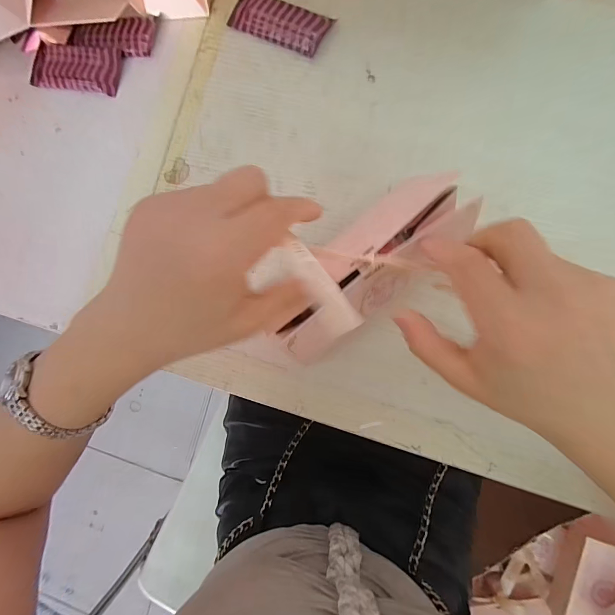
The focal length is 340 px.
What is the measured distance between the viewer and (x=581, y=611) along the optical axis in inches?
23.16

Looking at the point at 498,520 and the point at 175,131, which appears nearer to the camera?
the point at 175,131

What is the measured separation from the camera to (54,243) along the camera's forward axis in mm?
338

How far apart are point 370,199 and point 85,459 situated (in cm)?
113.1

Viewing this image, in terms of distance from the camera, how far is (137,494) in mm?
1087

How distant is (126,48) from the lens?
331mm

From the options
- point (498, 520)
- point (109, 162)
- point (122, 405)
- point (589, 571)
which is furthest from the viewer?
point (122, 405)

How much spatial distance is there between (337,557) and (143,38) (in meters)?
0.527

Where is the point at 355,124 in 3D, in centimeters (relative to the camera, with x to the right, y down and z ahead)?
(4.3, -16.7, 31.2)

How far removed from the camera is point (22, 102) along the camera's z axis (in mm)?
342

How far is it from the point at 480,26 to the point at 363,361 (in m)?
0.317

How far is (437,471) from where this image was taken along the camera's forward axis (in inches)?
16.85

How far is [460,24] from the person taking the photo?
31.0 cm

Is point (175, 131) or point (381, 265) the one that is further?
point (175, 131)

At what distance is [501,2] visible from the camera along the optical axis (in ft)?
1.008

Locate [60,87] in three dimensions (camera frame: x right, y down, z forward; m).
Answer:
(-0.255, -0.227, 0.337)

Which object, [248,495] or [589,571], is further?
[589,571]

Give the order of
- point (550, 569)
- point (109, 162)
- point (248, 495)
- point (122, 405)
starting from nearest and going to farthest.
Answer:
point (109, 162) → point (248, 495) → point (550, 569) → point (122, 405)

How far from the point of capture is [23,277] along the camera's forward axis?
1.101 ft

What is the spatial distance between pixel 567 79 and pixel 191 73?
34.0cm

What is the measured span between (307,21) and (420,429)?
0.378 m

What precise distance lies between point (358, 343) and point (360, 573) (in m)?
0.200

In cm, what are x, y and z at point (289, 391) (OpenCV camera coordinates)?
(-1.6, 7.2, 29.7)
